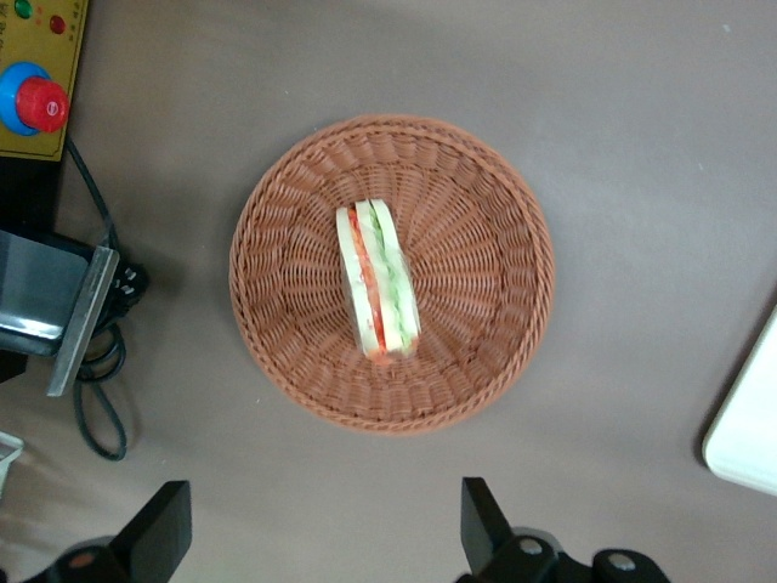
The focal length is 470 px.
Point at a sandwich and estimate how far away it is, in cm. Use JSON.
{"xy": [376, 273], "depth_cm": 39.0}
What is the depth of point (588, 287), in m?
0.47
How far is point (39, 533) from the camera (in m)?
0.55
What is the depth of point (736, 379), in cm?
49.3
